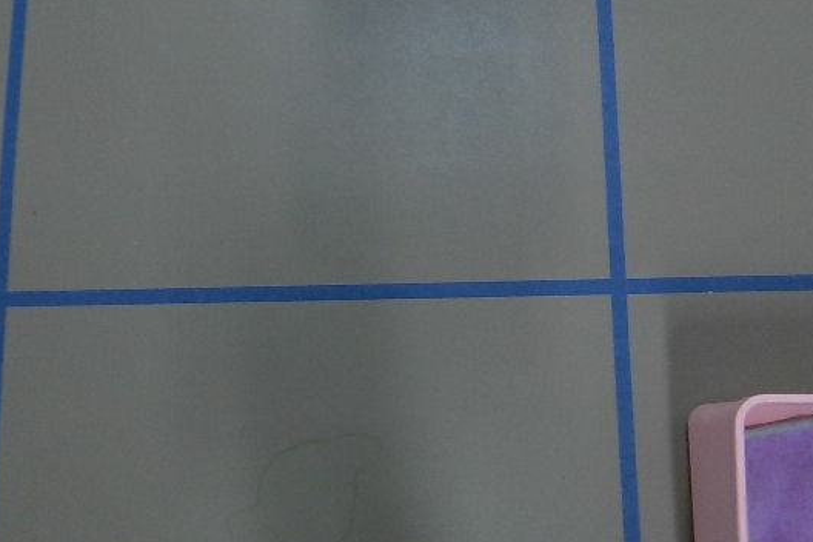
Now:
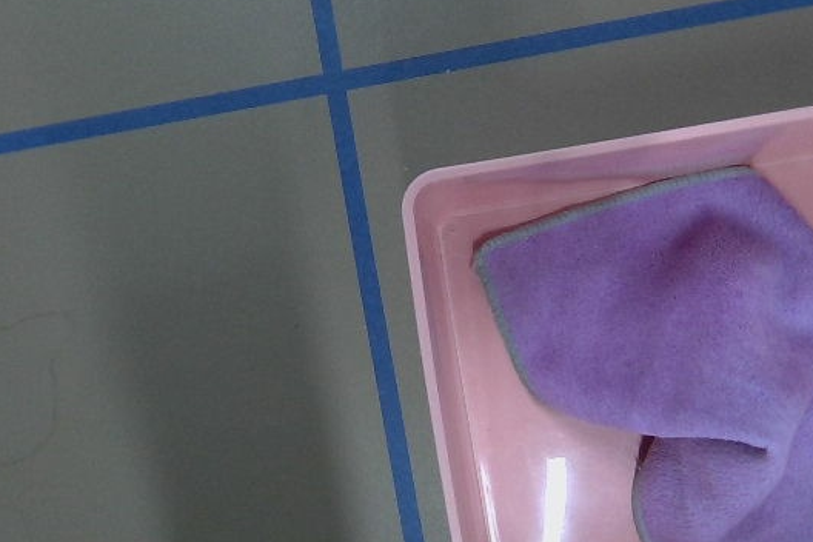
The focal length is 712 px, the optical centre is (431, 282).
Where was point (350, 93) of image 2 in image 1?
[629, 296]
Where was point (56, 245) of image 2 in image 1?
[375, 380]
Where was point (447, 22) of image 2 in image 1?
[714, 254]
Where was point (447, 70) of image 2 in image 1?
[710, 291]
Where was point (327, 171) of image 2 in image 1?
[604, 356]
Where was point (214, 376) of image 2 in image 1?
[488, 510]
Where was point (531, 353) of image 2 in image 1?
[762, 534]
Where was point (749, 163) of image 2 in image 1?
out of view
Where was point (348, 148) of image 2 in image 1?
[623, 340]
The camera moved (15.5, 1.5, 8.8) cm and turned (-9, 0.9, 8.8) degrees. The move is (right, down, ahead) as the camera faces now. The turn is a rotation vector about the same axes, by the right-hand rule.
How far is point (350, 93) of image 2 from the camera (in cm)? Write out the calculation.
In image 1: (629, 296)
Lens distortion: small
With the camera's turn undone = (629, 296) rotated by (9, -0.9, -8.8) degrees = (611, 154)
Shift in x = 611 − 350 = 261 px
Pixels from centre = 611 − 431 = 180 px
Depth = (focal length × move right − pixels from centre × move ahead) / shift = (712 × 15.5 − 180 × 8.8) / 261 = (11036 − 1584) / 261 = 9452 / 261 = 36.2 cm
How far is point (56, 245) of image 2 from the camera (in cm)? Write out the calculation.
In image 1: (375, 380)
Lens distortion: small
With the camera's turn undone = (375, 380) rotated by (9, -0.9, -8.8) degrees = (371, 276)
Shift in x = 371 − 56 = 315 px
Pixels from centre = 371 − 431 = -60 px
Depth = (focal length × move right − pixels from centre × move ahead) / shift = (712 × 15.5 − (-60) × 8.8) / 315 = (11036 − (-528)) / 315 = 11564 / 315 = 36.7 cm
